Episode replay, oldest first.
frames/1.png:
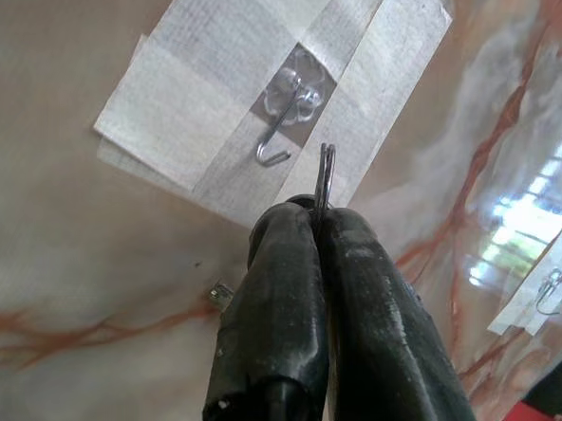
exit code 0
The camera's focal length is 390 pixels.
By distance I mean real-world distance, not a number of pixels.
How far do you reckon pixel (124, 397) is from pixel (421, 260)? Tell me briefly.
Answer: roughly 14.9 cm
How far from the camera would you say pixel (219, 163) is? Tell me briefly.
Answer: 11.1 cm, roughly.
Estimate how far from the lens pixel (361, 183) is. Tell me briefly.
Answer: 14.5 cm.
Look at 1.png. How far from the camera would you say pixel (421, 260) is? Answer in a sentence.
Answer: I'd estimate 19.8 cm.
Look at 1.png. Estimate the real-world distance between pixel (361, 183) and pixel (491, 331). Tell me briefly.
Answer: Just about 21.3 cm.
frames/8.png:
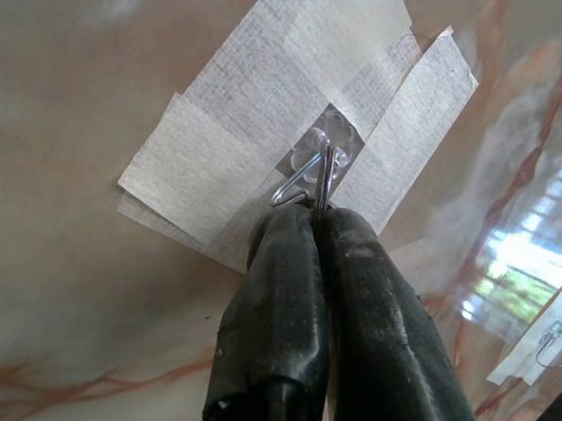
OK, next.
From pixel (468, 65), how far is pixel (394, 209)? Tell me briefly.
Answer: Roughly 5.4 cm in a straight line.
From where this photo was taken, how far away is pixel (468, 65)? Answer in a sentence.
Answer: That's 12.5 cm.
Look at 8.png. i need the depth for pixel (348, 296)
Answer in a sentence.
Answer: It's roughly 6.4 cm from the lens.
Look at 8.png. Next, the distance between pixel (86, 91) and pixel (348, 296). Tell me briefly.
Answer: About 6.4 cm, straight-line.
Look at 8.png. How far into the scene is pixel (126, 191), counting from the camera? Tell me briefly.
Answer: Depth: 8.8 cm.
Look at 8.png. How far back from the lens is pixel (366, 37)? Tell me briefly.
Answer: 10.1 cm, roughly.
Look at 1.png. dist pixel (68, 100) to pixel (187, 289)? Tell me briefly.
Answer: Estimated: 6.8 cm.
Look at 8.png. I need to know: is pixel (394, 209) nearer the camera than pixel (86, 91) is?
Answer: no
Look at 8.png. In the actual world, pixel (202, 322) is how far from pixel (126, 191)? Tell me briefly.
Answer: 5.0 cm or so.
